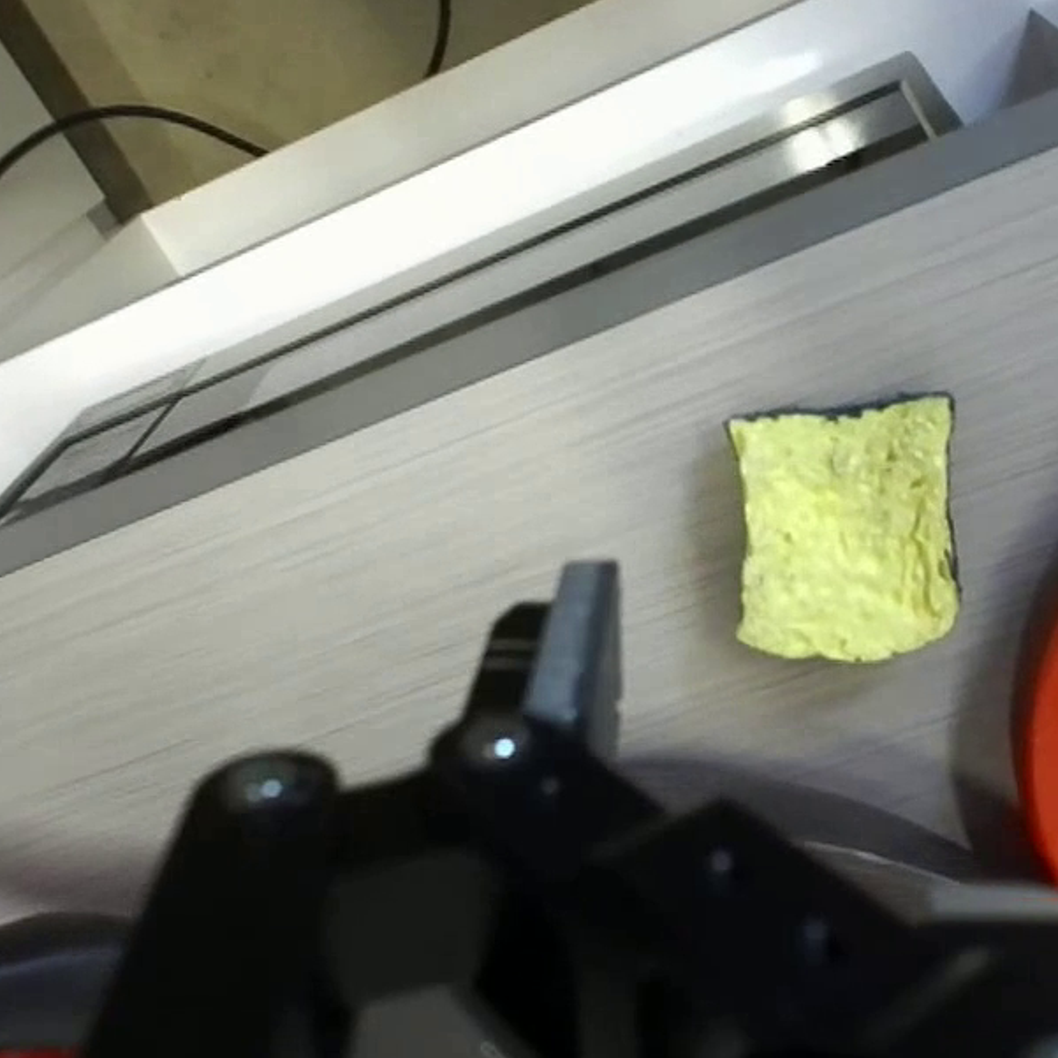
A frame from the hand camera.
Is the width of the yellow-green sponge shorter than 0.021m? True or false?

false

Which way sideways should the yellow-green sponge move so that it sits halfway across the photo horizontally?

left

